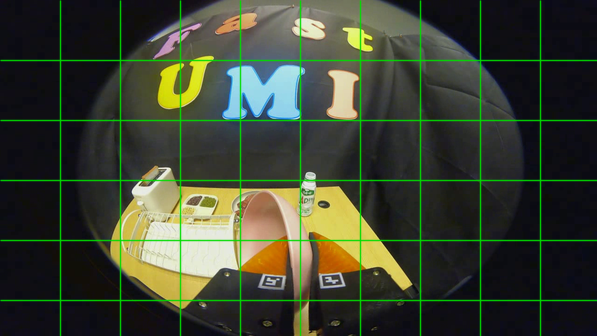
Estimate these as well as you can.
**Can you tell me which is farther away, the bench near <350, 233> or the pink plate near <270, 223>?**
The more distant is the bench.

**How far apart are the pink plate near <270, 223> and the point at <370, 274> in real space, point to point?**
They're about 17.8 centimetres apart.

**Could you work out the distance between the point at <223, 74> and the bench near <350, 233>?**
Approximately 93.0 centimetres.

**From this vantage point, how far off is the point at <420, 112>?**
Depth: 52.5 centimetres.

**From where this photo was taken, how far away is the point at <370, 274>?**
About 6.0 centimetres from the camera.

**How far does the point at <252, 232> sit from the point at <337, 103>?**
About 70.0 centimetres, straight-line.

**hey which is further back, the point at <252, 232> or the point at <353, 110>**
The point at <353, 110>, by depth.

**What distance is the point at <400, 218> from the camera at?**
Close to 67.2 centimetres.

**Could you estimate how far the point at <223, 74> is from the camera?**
Roughly 46.8 centimetres from the viewpoint.

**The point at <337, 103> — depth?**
Roughly 64.8 centimetres.

